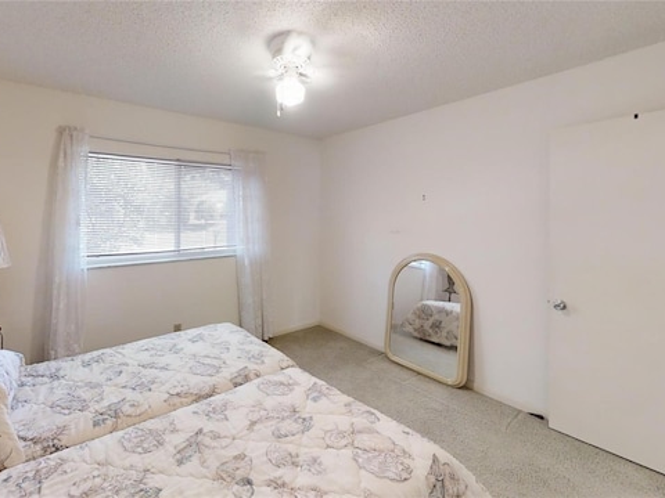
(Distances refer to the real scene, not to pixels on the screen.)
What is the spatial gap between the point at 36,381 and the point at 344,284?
2.98 metres

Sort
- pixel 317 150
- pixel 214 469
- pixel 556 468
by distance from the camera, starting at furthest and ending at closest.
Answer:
pixel 317 150, pixel 556 468, pixel 214 469

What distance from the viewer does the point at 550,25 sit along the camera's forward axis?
1.81 meters

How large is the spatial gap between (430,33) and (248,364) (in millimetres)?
2038

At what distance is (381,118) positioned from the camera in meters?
3.28

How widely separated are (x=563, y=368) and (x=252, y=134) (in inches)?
130

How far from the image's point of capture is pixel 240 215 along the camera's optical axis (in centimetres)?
333

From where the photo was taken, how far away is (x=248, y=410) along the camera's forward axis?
1360 millimetres

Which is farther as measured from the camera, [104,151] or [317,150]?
[317,150]

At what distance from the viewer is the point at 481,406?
2607 mm

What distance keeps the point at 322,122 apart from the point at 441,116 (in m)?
1.12

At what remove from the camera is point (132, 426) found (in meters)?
1.23

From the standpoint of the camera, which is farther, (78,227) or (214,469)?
(78,227)

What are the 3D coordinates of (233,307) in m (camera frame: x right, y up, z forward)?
(-1.09, -0.64, 3.40)

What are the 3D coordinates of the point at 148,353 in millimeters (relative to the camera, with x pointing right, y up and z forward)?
(-1108, -627, 1813)

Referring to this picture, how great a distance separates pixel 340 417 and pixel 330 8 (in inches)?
71.7

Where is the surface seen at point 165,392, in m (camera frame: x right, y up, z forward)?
(-0.81, -0.69, 1.46)

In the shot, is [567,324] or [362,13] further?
[567,324]

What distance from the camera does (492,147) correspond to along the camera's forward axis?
8.82 ft

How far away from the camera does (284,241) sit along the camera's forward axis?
12.6 ft

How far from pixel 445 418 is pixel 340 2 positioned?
260cm

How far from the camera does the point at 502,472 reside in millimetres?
1930

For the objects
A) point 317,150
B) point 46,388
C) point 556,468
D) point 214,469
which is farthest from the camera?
point 317,150
